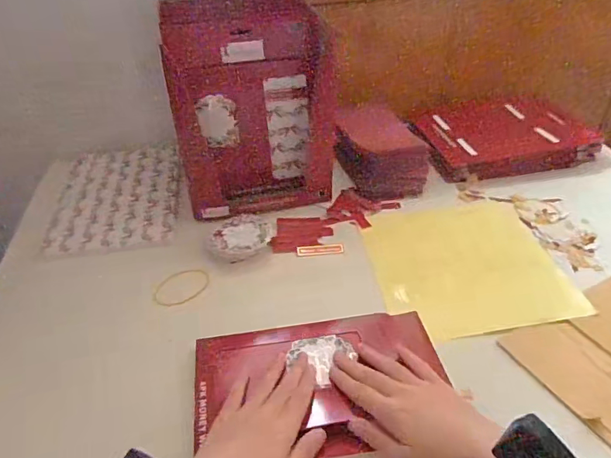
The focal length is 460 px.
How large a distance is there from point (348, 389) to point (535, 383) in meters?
0.18

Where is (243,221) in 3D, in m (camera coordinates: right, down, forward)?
(-0.082, -0.010, 0.613)

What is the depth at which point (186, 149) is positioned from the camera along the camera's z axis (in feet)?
2.01

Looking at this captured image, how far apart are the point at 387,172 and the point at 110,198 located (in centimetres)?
41.8

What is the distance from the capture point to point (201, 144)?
0.62 m

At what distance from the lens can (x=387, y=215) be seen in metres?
0.65

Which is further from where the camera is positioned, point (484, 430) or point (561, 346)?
point (561, 346)

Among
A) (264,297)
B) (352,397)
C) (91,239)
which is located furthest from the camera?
(91,239)

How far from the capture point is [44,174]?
2.416 feet

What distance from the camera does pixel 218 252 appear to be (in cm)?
56.2

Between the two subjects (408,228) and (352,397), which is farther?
(408,228)

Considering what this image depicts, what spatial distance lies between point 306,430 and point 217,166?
14.89 inches

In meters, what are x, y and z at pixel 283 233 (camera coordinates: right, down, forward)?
(-0.029, 0.006, 0.612)

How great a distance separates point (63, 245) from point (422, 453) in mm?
498

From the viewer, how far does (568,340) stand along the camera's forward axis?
0.46m

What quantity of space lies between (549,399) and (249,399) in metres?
0.27

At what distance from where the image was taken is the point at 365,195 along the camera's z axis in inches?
26.78

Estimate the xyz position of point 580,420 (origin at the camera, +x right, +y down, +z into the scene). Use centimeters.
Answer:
(23.8, 16.6, 40.0)

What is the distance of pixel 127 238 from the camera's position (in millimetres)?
624

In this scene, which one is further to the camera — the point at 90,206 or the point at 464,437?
the point at 90,206

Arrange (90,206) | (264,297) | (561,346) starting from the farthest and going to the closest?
(90,206)
(264,297)
(561,346)

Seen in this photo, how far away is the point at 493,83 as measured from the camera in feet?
2.50

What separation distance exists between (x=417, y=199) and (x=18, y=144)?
0.60 m
